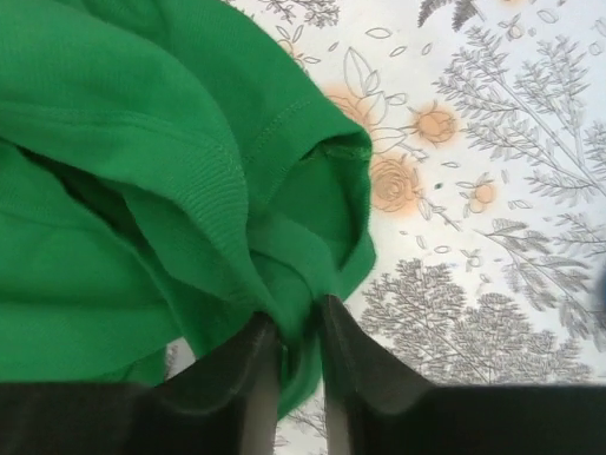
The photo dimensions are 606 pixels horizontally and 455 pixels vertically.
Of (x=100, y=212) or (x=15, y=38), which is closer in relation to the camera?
(x=15, y=38)

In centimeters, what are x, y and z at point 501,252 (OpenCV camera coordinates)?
(10.7, 1.4, 24.9)

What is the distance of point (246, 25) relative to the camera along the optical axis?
21.9cm

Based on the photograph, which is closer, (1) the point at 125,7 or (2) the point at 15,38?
(2) the point at 15,38

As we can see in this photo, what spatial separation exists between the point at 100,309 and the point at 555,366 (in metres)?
0.240

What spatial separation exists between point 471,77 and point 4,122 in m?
0.213

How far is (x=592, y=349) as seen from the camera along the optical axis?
0.255 meters

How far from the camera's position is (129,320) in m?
0.203

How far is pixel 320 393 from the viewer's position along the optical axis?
0.803 ft

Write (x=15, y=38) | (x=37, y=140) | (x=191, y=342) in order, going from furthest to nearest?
(x=191, y=342)
(x=37, y=140)
(x=15, y=38)

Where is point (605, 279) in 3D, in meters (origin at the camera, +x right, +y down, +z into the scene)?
(0.168, 0.029, 0.253)

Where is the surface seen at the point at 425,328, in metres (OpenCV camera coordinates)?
(0.066, 0.055, 0.248)

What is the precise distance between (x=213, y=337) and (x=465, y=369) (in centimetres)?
14.1

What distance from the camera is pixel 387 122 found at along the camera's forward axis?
242 mm

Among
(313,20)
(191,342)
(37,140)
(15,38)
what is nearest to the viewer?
(15,38)

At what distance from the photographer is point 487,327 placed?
0.821ft

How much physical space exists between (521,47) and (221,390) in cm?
24.5

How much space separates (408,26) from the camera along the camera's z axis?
0.241 m

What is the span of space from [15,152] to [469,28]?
0.737 feet

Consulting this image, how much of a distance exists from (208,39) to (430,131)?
0.119m

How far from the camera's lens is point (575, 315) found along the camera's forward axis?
0.830 ft

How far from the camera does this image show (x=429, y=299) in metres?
0.248

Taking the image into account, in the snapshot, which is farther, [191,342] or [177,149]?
[191,342]
